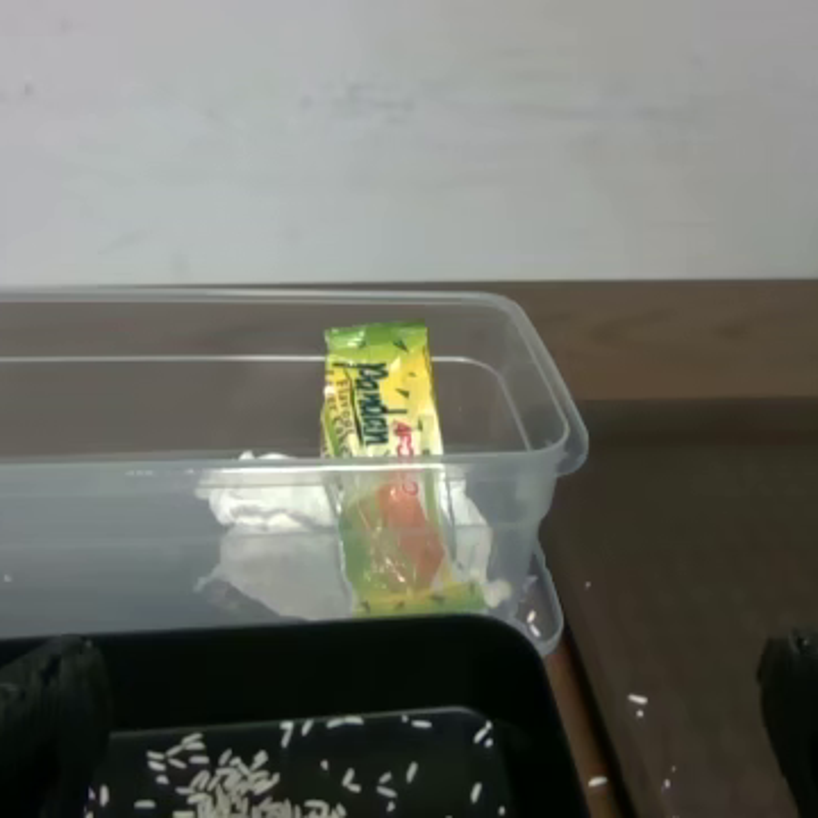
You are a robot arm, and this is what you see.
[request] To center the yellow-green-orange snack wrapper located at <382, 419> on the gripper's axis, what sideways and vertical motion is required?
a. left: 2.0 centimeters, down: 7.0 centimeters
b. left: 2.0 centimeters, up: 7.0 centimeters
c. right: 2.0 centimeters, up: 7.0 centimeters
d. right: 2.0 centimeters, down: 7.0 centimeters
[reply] a
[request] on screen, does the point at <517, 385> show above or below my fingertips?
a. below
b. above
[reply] b
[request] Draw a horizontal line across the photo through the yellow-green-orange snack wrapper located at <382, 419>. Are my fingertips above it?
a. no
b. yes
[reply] a
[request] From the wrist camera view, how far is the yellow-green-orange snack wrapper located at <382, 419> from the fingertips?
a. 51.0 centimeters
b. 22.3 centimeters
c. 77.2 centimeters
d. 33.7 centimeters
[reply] b
